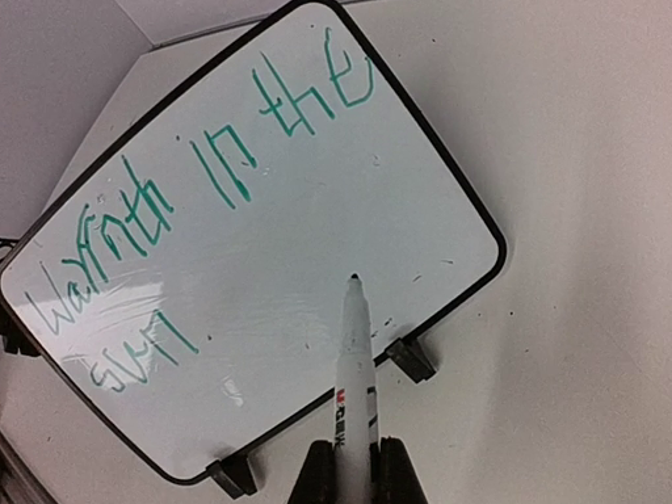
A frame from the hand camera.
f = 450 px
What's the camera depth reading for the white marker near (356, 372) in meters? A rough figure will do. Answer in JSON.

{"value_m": 0.11}

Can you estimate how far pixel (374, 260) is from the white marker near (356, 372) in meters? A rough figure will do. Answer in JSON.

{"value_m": 0.17}

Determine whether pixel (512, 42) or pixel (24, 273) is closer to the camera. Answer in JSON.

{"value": "pixel (24, 273)"}

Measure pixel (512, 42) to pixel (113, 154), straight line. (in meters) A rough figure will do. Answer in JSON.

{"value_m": 0.38}

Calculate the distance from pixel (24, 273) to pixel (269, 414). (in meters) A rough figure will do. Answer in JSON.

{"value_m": 0.19}

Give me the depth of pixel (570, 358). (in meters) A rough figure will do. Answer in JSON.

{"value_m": 0.26}

